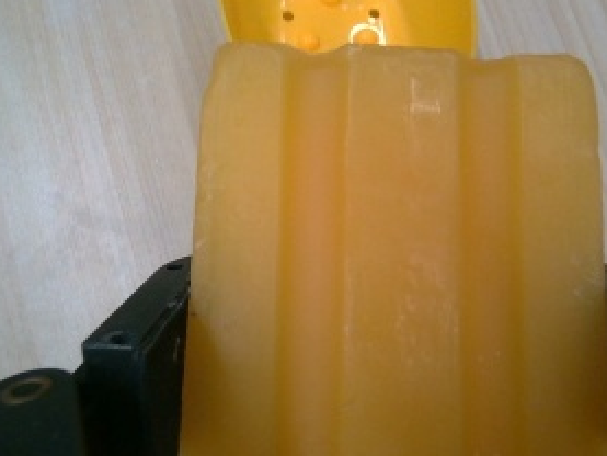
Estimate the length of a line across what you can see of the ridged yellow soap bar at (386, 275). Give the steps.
True span: about 6.6 cm
Opposite edges: (191, 275), (605, 275)
Apparent span = 605 - 191 = 414 px
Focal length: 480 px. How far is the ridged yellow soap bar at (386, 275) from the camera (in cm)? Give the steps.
Depth = focal length * true span / apparent span = 480 * 6.6 / 414 = 7.7 cm
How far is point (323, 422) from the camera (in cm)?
7.1
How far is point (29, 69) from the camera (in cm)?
18.7
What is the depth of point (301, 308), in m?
0.074
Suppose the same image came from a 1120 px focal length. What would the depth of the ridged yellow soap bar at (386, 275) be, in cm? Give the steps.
Depth = focal length * true span / apparent span = 1120 * 6.6 / 414 = 17.9 cm
